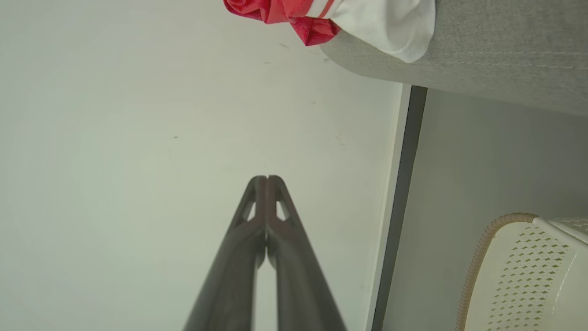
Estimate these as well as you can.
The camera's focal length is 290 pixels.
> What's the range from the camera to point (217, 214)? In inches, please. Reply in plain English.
The estimated depth of point (217, 214) from the camera is 27.7 in.
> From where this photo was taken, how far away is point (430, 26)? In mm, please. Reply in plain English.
The camera sees point (430, 26) at a depth of 189 mm.
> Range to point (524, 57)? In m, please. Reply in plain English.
In this image, the depth of point (524, 57) is roughly 0.149 m.
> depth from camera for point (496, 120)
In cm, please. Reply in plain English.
The distance between the lens and point (496, 120) is 50.8 cm.
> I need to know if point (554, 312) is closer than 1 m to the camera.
yes
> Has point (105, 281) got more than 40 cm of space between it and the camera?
yes
